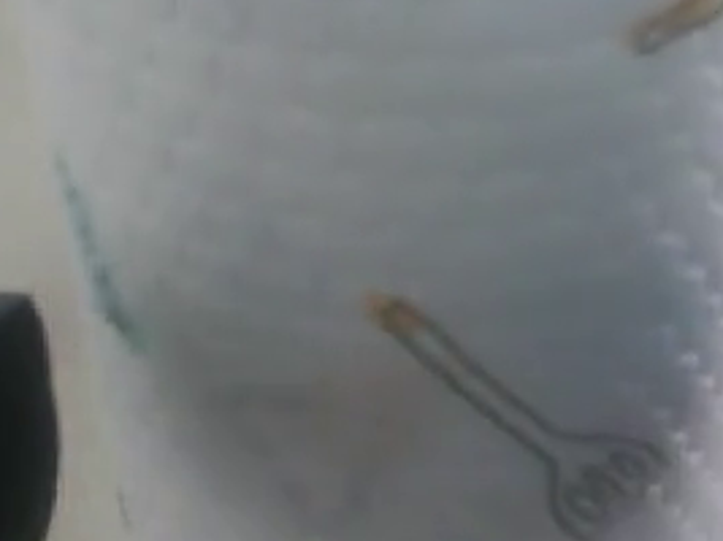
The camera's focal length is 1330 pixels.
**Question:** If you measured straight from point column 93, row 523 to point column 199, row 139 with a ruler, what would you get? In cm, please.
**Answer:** Approximately 25.8 cm

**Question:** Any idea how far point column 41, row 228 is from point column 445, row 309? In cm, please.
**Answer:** Approximately 34.1 cm

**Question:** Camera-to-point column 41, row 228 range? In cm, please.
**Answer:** Approximately 43.1 cm

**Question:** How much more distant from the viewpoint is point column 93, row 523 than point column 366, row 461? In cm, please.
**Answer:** Approximately 22.7 cm

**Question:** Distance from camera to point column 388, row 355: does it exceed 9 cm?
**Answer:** Yes

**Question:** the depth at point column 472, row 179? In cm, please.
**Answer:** Approximately 10.0 cm

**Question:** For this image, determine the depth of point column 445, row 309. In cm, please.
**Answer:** Approximately 10.7 cm

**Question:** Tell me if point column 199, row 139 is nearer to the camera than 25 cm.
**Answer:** Yes

